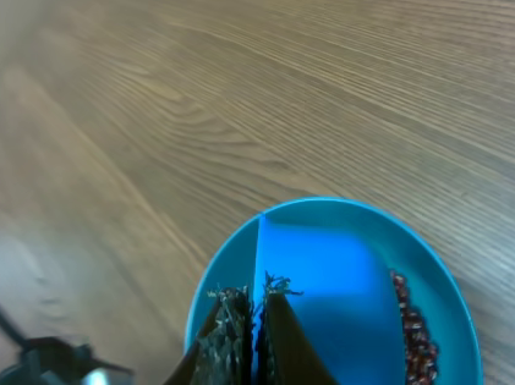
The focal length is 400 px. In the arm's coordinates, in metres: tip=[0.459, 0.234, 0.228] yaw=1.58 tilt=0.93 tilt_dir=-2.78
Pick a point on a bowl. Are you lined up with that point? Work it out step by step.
Bowl: pixel (345, 215)
Where the gripper would land if lowered vertically: (397, 332)
Offset right in the picture ≈ -0.011 m
Offset up in the picture ≈ 0.065 m
Picture right, in the arm's axes = (cos(yaw), sin(yaw)) = (cos(1.58), sin(1.58)) = (-0.009, 1.000)
Picture up, in the arm's axes = (-sin(yaw), cos(yaw)) = (-1.000, -0.009)
Move = offset right × picture right + offset up × picture up = -0.011 × (-0.009, 1.000) + 0.065 × (-1.000, -0.009) = (-0.065, -0.012) m
Goal = tip + move = (0.459, 0.234) + (-0.065, -0.012) = (0.394, 0.222) m
Distance to move = √((-0.065)² + (-0.012)²) = 0.066 m
Lined up (within 0.02 m)? 0.066 ≥ 0.02, so no
